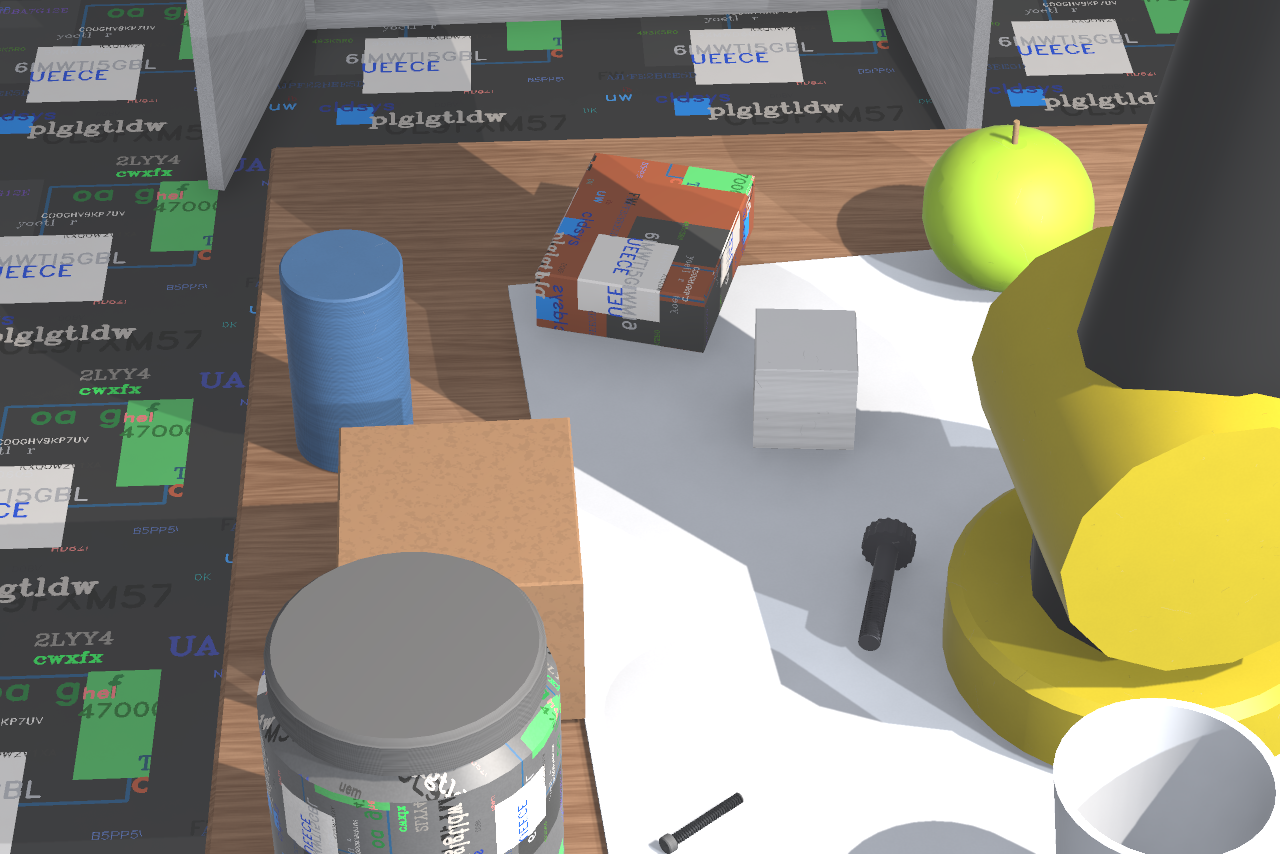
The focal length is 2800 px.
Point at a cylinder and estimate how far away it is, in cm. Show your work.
Position in the image: (344, 338)
Edge pixels: (288, 356), (407, 344)
Size in the image = sqrt((407 - 288)^2 + (356 - 344)^2) = 120 px
True size ≈ 4.4 cm
Depth = focal length * true size / size in the image = 2800 * 4.4 / 120 = 102.7 cm
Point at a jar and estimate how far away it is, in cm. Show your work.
Position in the image: (411, 713)
Edge pixels: (257, 703), (560, 703)
Size in the image = 560 - 257 = 303 px
True size ≈ 8.8 cm
Depth = focal length * true size / size in the image = 2800 * 8.8 / 303 = 81.3 cm
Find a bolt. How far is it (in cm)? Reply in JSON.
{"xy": [698, 824], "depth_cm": 91.5}
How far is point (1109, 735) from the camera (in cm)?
84.6
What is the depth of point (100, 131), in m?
2.50
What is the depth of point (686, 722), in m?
0.96
